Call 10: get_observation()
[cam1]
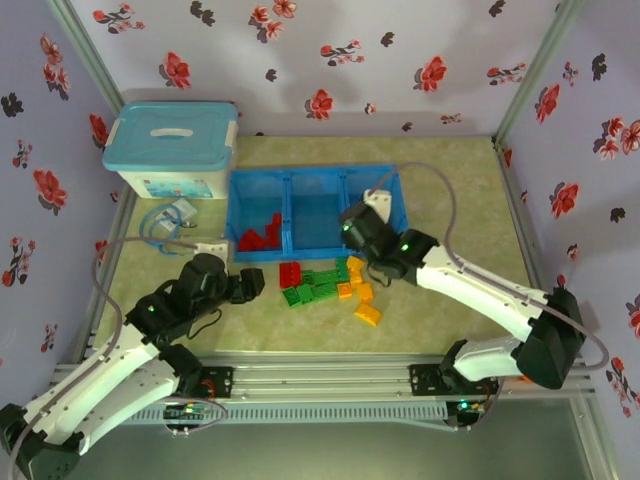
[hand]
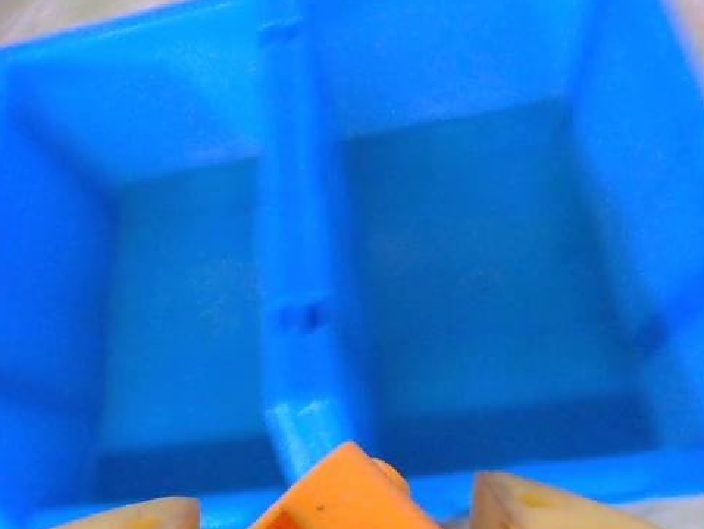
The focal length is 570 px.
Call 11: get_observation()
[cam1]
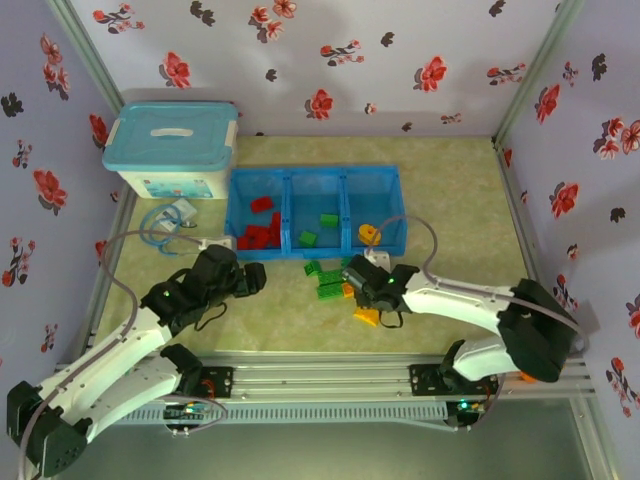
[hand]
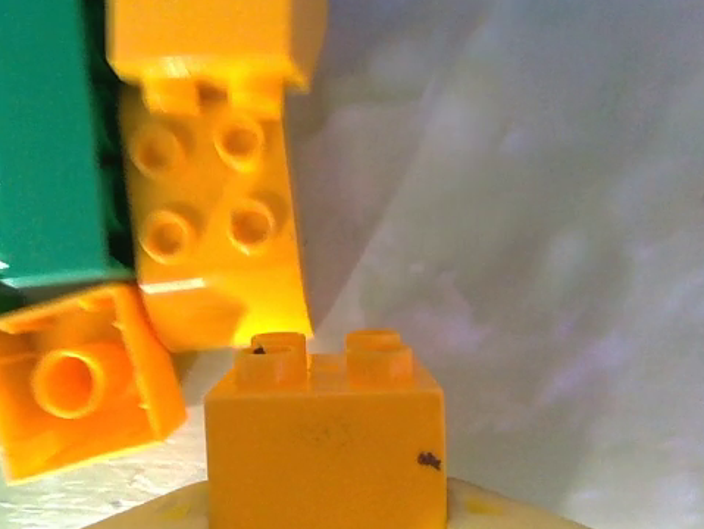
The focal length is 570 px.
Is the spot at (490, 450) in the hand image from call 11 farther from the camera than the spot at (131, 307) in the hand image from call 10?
No
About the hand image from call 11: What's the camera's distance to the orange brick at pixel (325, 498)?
71 millimetres
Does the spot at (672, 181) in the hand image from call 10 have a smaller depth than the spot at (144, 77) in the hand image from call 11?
No
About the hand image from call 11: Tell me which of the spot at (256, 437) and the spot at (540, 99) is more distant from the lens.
The spot at (540, 99)
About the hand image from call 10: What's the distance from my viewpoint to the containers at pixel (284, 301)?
199 millimetres
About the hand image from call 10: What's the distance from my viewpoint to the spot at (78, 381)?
294 millimetres
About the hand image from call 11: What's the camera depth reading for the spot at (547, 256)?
129 millimetres
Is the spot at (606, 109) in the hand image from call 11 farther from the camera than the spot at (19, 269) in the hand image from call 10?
No
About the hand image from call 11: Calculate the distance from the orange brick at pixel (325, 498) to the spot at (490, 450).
68 millimetres
